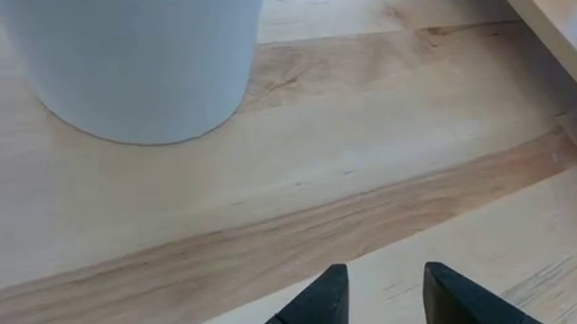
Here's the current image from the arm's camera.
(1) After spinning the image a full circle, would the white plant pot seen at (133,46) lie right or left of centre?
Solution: left
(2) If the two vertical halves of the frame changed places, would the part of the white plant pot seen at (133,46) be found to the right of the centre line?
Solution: yes
